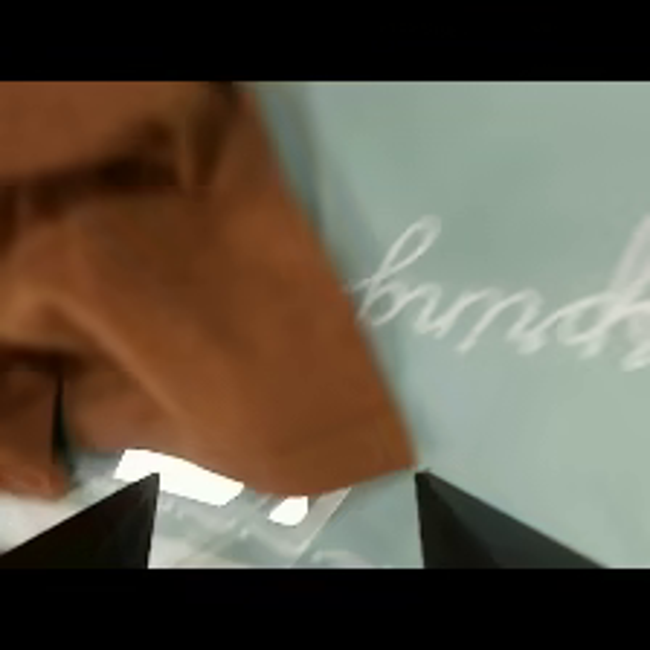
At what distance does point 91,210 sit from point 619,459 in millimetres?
204

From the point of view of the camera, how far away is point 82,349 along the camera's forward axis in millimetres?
287

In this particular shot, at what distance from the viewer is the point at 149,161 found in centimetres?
25.1

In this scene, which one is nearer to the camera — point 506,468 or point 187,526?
point 506,468

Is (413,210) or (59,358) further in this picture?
(59,358)

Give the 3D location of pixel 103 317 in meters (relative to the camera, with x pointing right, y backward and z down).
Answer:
(-0.070, -0.261, -0.017)

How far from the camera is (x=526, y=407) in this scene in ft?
0.686

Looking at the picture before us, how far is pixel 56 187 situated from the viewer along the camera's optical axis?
0.264 meters

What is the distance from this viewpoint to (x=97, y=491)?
338 mm

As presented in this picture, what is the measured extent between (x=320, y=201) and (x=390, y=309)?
0.142 ft

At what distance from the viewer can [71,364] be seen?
299 millimetres

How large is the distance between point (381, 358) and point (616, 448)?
0.254 ft

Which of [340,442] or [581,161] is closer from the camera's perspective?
[581,161]

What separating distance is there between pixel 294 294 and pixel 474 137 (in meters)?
0.081

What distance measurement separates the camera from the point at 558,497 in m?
0.212

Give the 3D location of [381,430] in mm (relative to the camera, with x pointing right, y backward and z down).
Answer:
(36, -239, 25)

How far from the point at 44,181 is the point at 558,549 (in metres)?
0.226

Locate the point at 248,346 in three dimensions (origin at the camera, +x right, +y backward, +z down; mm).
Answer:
(-13, -253, -5)

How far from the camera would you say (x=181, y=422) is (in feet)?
0.894

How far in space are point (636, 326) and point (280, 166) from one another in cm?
12.3

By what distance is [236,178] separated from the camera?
0.239 m
